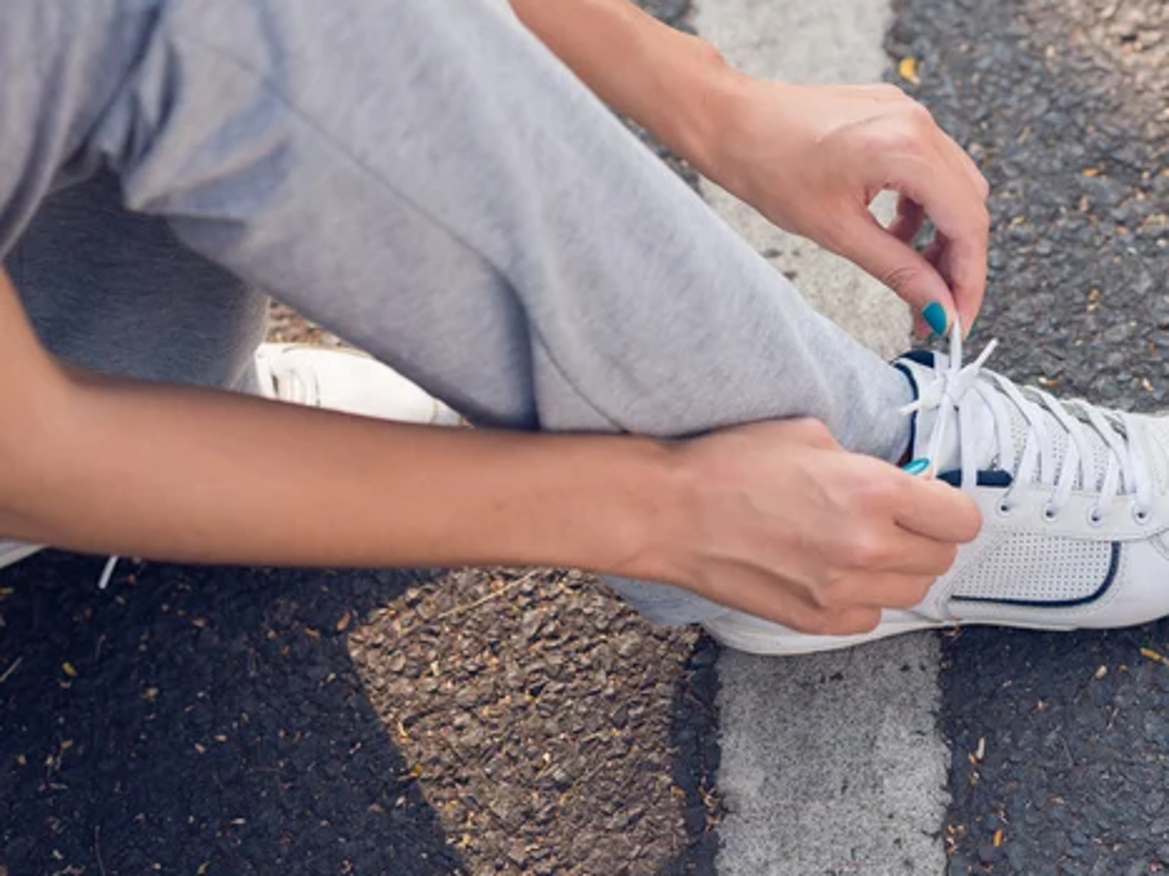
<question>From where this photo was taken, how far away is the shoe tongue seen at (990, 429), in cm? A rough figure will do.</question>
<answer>Around 98 cm.</answer>
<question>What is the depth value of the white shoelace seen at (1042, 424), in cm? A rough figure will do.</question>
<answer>Its depth is about 100 cm.</answer>
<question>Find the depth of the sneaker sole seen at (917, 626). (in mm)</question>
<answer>It's roughly 1029 mm from the lens.</answer>
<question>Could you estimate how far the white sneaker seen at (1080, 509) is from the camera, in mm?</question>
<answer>I'd say 1002 mm.</answer>
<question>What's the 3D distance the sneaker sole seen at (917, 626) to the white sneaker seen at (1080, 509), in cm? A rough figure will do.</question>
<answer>Estimated: 9 cm.</answer>
